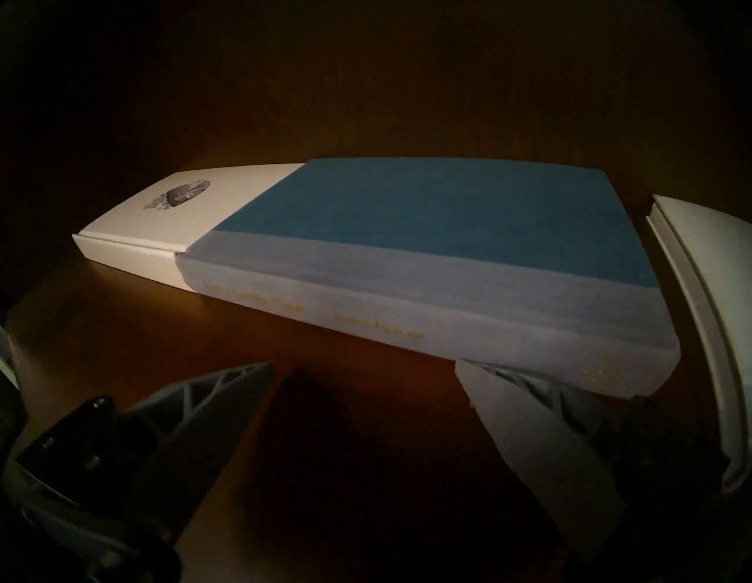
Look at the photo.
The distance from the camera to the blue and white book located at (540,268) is 9.6 cm.
